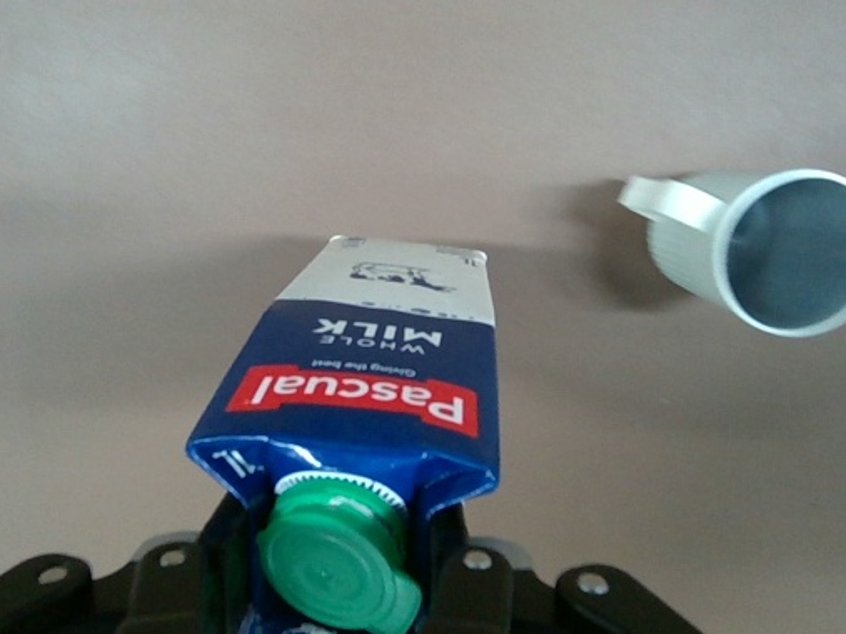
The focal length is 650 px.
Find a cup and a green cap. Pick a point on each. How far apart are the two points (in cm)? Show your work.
Cup: at (790, 246), depth: about 37.8 cm
Green cap: at (331, 544), depth: about 12.8 cm
Gap in the image plane: about 26.0 cm
Depth gap = 37.8 - 12.8 = 25.0 cm
Straight-line distance = sqrt(gap in the image plane^2 + depth gap^2) = sqrt(26.0^2 + 25.0^2) = 36.1 cm
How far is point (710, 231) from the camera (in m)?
0.316
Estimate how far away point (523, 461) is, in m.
0.440
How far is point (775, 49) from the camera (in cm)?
38.2
